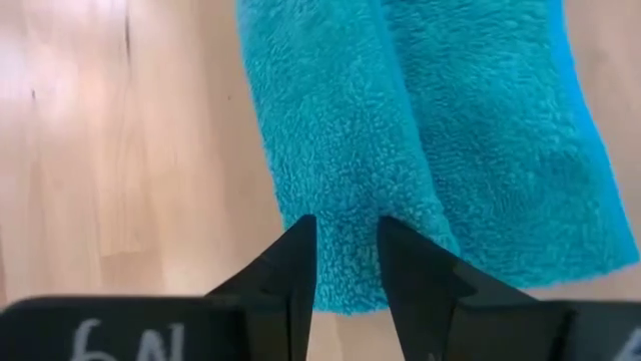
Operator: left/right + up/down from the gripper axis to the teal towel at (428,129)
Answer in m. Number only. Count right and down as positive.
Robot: +0.03, -0.03
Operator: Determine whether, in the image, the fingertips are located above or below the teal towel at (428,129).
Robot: below
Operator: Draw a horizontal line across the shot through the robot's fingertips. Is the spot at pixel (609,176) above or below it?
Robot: above
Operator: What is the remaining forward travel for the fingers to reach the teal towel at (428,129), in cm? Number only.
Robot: 2
